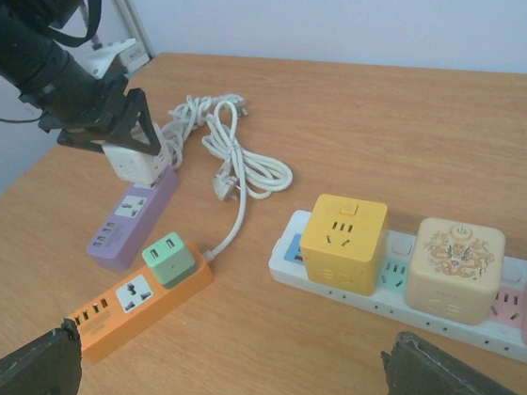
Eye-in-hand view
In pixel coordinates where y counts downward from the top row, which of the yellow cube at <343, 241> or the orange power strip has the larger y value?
The orange power strip
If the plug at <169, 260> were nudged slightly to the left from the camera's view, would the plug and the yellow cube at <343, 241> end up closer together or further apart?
Further apart
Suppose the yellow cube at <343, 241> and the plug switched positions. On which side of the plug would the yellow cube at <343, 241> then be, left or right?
Left
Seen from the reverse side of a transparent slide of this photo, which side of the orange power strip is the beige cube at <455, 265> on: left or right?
Left
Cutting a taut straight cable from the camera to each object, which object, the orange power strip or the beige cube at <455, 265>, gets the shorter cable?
The beige cube
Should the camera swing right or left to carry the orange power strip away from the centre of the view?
Right
